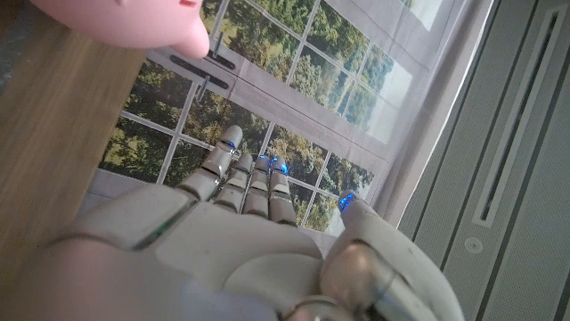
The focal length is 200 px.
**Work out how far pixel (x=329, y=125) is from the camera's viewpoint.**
about 590 mm

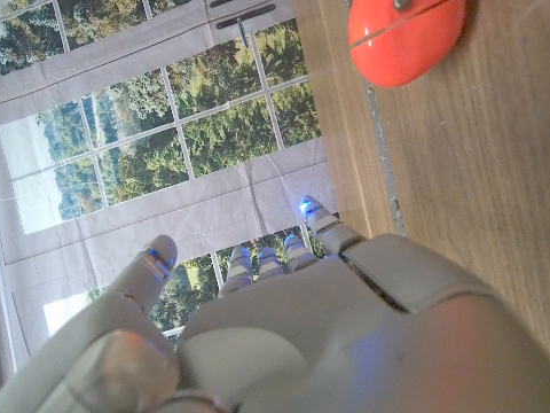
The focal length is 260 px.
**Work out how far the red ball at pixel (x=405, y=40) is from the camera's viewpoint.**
about 137 mm

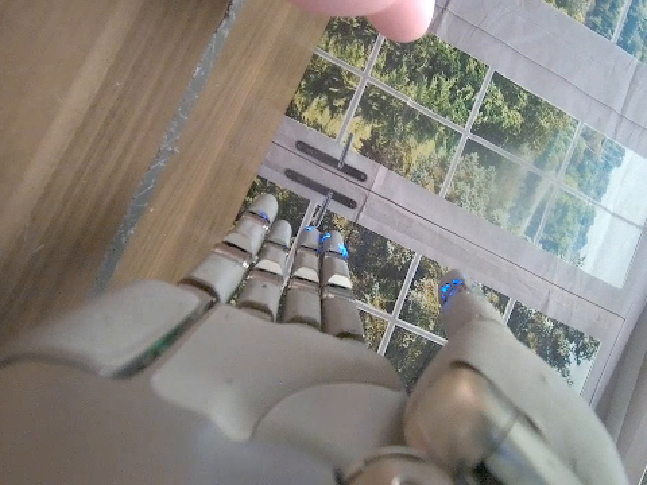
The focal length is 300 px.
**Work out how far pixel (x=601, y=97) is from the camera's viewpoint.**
about 519 mm

